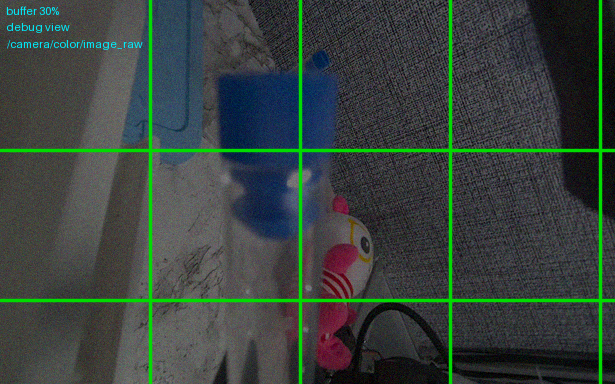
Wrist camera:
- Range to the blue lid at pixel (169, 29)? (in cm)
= 33.8
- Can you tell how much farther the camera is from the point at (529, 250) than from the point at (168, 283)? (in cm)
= 30.2
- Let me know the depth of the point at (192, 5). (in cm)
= 37.5
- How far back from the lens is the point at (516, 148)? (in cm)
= 53.5
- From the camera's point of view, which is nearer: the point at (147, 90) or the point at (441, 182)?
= point at (147, 90)
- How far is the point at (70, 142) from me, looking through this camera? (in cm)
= 9.9
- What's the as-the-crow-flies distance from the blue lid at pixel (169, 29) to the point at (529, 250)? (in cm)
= 63.1
